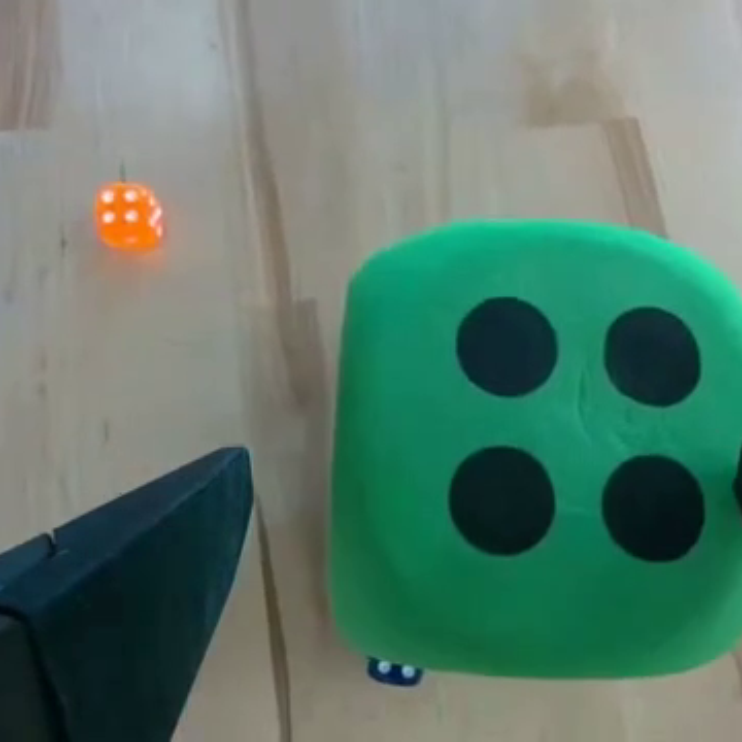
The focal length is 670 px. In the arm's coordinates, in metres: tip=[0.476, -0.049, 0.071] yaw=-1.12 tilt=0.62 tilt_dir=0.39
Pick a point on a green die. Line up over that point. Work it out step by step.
Green die: pixel (545, 446)
Going straight down, the gripper lands at: (513, 479)
Error right in the picture ≈ 0.006 m
Error up in the picture ≈ 0.005 m
Picture right, in the arm's axes = (cos(yaw), sin(yaw)) = (cos(-1.12), sin(-1.12)) = (0.436, -0.900)
Picture up, in the arm's axes = (-sin(yaw), cos(yaw)) = (0.900, 0.436)
Move = error right × picture right + error up × picture up = 0.006 × (0.436, -0.900) + 0.005 × (0.900, 0.436) = (0.007, -0.003) m
New position = tip + move = (0.476, -0.049) + (0.007, -0.003) = (0.483, -0.052) m
Distance to move = √(0.007² + (-0.003)²) = 0.008 m
Lined up before moving (within 0.02 m)? 0.008 < 0.02, so yes
